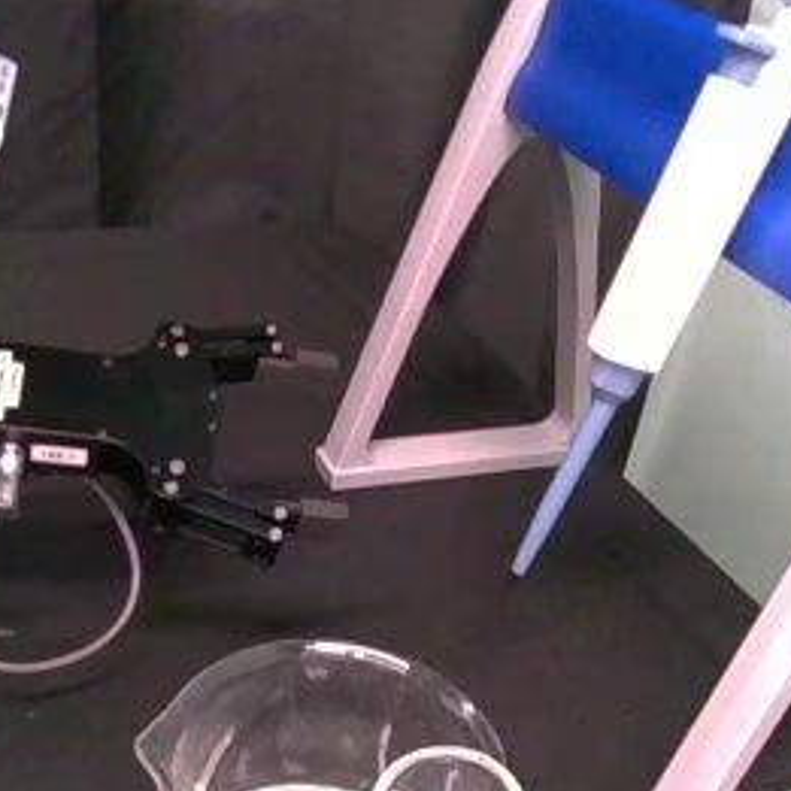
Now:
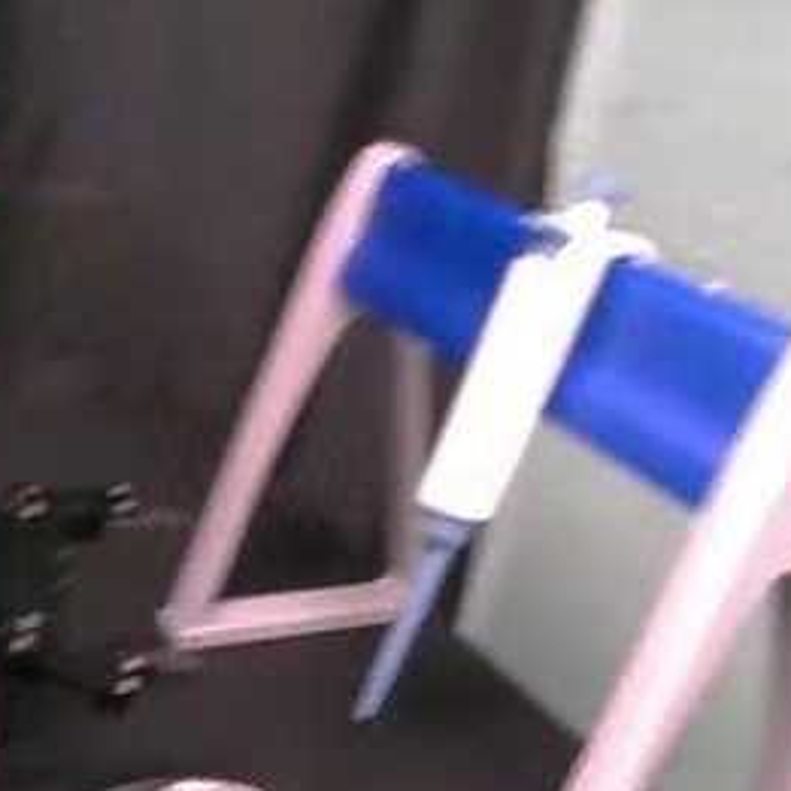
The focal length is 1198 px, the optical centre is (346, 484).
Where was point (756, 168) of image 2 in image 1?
out of view
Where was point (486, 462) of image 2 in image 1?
[661, 309]
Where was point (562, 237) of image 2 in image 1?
[764, 52]
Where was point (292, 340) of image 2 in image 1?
[460, 167]
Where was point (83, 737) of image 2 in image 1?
[233, 580]
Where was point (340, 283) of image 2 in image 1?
[512, 105]
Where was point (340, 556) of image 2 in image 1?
[504, 395]
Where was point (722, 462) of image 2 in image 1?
out of view
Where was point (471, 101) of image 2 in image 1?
out of view
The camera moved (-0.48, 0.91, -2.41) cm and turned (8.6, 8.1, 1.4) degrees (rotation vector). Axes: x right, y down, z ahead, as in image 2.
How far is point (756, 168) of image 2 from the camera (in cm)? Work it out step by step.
Same point in image 1: out of view, so can't triangulate
Depth ≈ 84.5 cm
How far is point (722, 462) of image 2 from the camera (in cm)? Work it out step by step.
Same point in image 1: out of view, so can't triangulate
Depth ≈ 39.9 cm
